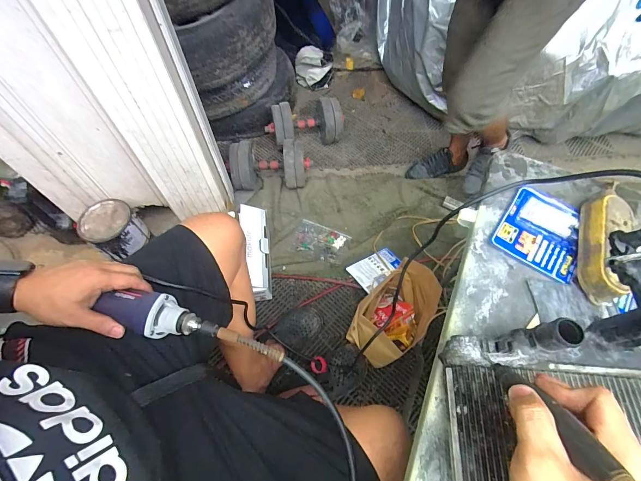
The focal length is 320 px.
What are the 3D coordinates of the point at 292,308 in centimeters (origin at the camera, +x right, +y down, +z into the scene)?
(-9.1, 22.0, 103.1)

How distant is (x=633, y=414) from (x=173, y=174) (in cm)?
102.2

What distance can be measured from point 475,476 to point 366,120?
146.2 centimetres

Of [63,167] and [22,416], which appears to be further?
[63,167]

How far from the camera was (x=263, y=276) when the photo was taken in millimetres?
1008

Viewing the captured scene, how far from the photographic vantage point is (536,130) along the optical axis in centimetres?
135.7

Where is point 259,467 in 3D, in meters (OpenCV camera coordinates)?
(-0.077, 0.286, 0.399)

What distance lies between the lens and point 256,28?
1.05 m

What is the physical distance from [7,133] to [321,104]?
3.374ft

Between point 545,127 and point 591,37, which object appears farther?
point 545,127

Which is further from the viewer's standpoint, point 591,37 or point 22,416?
point 591,37

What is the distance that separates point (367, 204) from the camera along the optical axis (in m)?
1.28

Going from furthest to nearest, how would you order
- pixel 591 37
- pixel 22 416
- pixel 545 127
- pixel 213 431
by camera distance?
pixel 545 127 > pixel 591 37 > pixel 213 431 > pixel 22 416

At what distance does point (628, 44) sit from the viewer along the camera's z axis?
40.54 inches

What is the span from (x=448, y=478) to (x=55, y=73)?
1049 millimetres

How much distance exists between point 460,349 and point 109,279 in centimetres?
46.0

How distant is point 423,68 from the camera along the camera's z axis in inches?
50.21

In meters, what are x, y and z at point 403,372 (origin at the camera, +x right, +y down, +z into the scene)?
(0.241, 0.386, 0.926)

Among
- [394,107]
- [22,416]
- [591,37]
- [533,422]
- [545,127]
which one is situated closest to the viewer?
[533,422]

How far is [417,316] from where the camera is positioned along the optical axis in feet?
3.09

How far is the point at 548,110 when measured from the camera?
4.010ft

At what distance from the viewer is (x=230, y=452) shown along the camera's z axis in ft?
1.31

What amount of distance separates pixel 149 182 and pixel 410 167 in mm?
1007
